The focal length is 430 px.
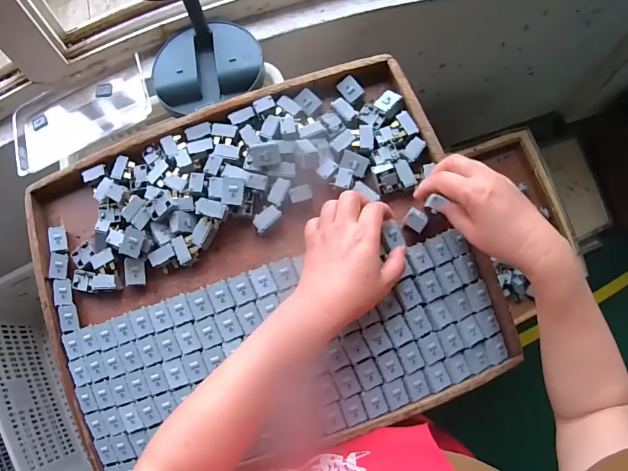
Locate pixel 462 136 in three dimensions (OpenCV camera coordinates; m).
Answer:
(0.479, -0.315, 1.311)

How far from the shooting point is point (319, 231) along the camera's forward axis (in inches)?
16.29

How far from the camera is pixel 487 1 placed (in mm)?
691

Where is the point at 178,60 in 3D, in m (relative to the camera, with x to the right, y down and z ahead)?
(-0.196, -0.253, 0.570)

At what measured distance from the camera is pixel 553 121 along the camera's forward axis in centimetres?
164.5

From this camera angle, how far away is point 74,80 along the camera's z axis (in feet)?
1.908

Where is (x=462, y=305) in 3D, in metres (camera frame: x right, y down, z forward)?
(0.159, 0.076, 0.442)

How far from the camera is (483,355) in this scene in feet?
1.417

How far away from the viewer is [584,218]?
1.478m

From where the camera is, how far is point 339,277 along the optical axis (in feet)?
1.216

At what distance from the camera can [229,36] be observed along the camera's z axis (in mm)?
582

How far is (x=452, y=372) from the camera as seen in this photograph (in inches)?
16.75
